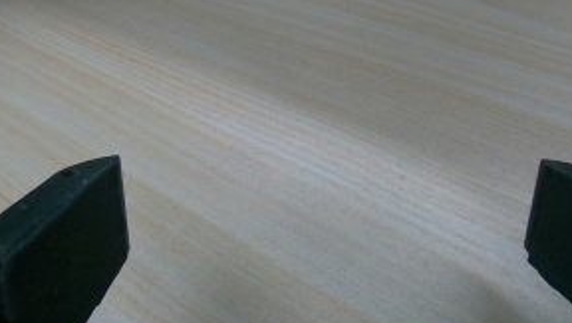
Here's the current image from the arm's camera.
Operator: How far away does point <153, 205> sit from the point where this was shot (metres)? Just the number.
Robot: 0.137
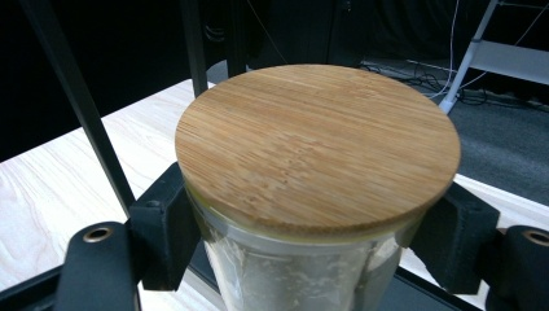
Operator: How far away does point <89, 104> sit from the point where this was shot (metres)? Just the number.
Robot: 0.175
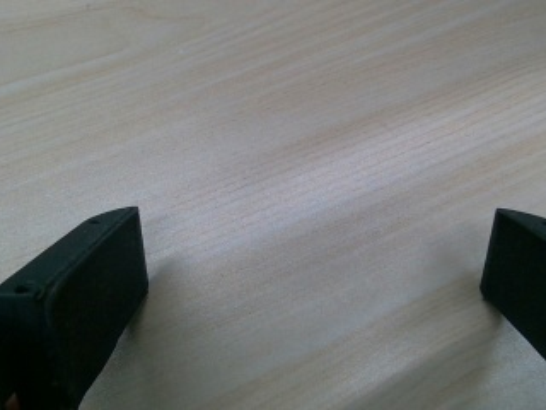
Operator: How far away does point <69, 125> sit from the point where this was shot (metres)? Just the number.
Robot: 0.124
